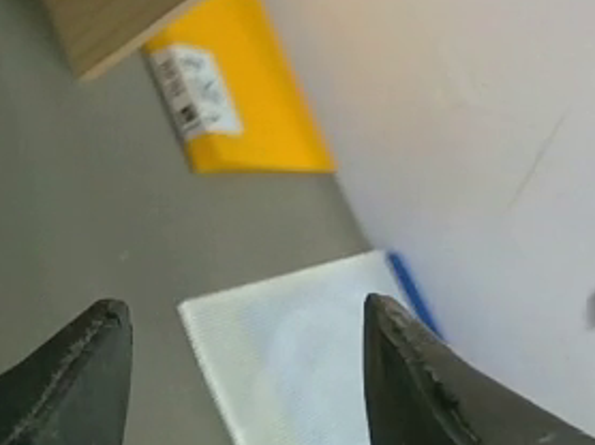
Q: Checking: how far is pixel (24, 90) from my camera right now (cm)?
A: 46.5 centimetres
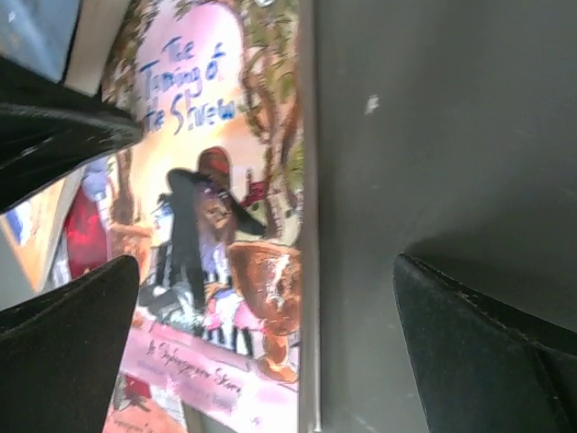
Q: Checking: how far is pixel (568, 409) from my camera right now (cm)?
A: 6.5 centimetres
